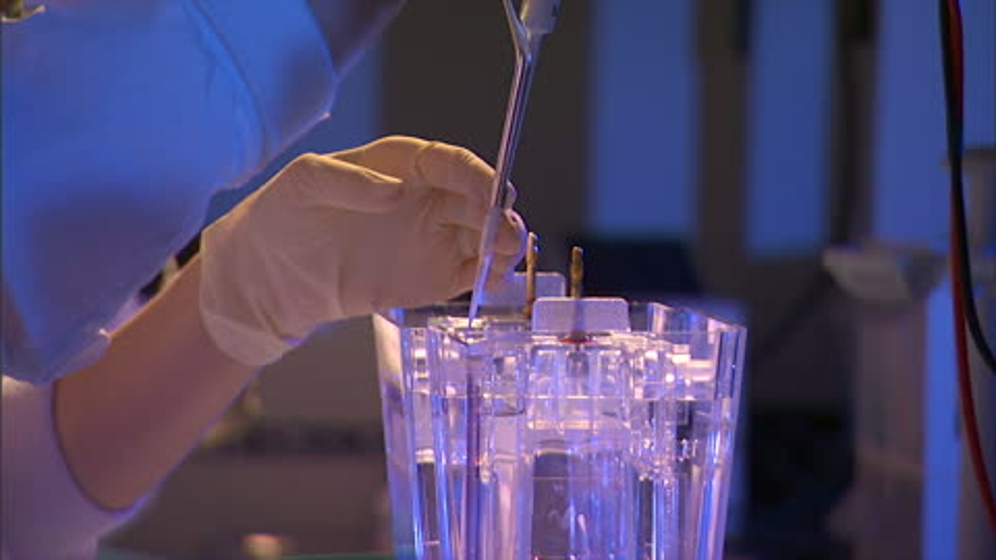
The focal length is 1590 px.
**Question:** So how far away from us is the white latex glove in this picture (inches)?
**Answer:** Roughly 27.8 inches.

